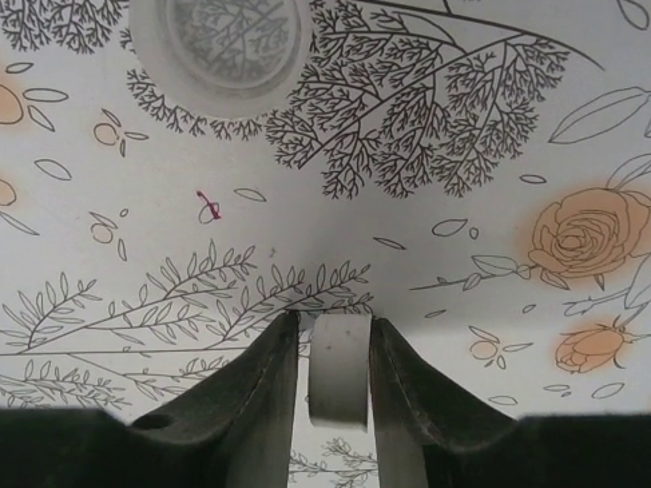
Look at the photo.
1. Distance from the small white plastic cap at (x=340, y=375) to the point at (x=528, y=367) in centimeters? Use a full sentence.
A string stretched from the point at (x=528, y=367) to the small white plastic cap at (x=340, y=375) would measure 6.0 centimeters.
2. How far away does the small white plastic cap at (x=340, y=375) sit from the point where this was shot in centimeters? Use a full sentence.
From where the picture was taken, the small white plastic cap at (x=340, y=375) is about 13.4 centimeters away.
3. how far away is the point at (x=528, y=367) from the camera in this shot
Report lengths in centimeters. Use a full sentence.
In camera coordinates, the point at (x=528, y=367) has a depth of 15.3 centimeters.
4. Does the point at (x=586, y=401) lie beyond 40 centimeters of the camera? (Y/N)
N.
5. I'd like the distance from the camera to the point at (x=130, y=346). Report lengths in centimeters. Use a full sentence.
The distance from the camera to the point at (x=130, y=346) is 16.2 centimeters.
